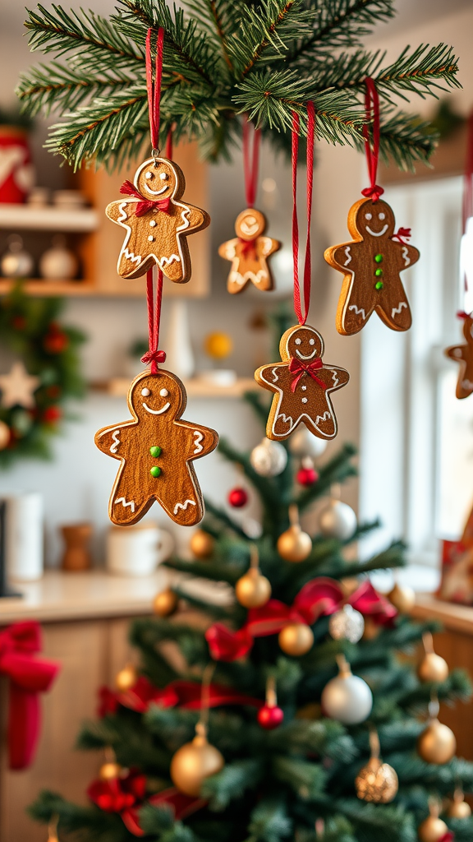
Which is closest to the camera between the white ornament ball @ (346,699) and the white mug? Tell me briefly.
The white ornament ball.

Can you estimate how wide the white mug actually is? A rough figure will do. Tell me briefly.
roughly 0.1 m

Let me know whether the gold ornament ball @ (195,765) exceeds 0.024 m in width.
Yep.

